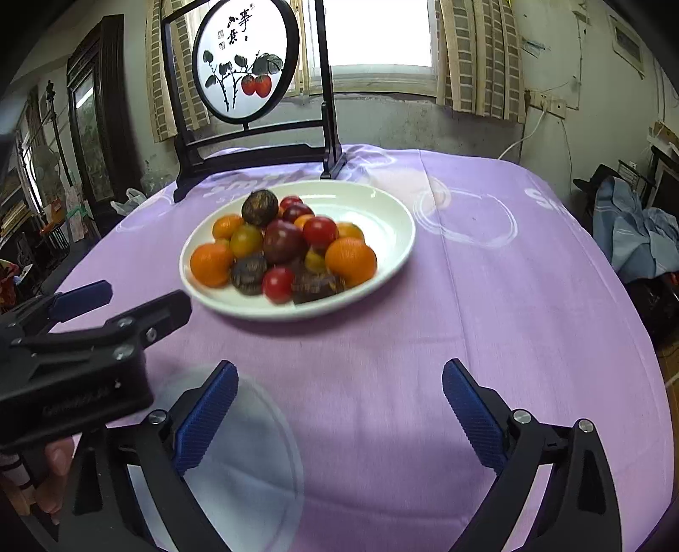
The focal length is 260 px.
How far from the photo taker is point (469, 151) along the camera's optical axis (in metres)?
0.88

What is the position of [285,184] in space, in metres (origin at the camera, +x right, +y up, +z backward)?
(-0.082, 0.154, -0.358)

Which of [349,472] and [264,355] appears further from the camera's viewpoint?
[264,355]

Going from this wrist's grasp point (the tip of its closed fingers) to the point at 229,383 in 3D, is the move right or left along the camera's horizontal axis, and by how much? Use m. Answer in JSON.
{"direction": "left", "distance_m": 0.051}

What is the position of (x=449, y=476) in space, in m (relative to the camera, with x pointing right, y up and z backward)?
(0.066, -0.114, -0.119)

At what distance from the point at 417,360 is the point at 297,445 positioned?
0.342 ft

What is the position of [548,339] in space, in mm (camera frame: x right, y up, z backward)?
(180, -44, -172)

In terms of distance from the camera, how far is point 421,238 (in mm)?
284

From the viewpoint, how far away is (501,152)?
824mm

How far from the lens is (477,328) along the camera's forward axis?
19.5cm

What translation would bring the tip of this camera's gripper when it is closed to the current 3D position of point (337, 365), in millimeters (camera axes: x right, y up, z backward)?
(-4, -19, -57)

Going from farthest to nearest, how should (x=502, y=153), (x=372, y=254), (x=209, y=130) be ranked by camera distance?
(x=209, y=130)
(x=502, y=153)
(x=372, y=254)

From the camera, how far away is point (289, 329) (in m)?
0.21

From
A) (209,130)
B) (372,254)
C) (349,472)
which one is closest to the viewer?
(349,472)

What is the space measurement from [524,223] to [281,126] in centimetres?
43.3

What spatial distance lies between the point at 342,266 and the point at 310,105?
1.01 m

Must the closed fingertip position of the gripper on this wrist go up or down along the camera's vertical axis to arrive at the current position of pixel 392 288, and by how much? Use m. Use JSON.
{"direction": "up", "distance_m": 0.037}

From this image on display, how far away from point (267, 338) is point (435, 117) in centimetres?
103.7

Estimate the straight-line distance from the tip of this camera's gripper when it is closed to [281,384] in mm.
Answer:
72

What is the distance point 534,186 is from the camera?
1.228 ft

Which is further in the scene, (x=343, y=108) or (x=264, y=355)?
(x=343, y=108)

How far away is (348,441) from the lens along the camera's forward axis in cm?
14.5

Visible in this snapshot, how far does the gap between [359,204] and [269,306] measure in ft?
0.61

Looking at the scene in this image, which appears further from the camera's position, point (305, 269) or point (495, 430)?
point (305, 269)

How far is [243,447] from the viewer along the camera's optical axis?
142 millimetres

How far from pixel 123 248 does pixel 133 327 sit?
1.328 feet

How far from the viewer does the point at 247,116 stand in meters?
0.39
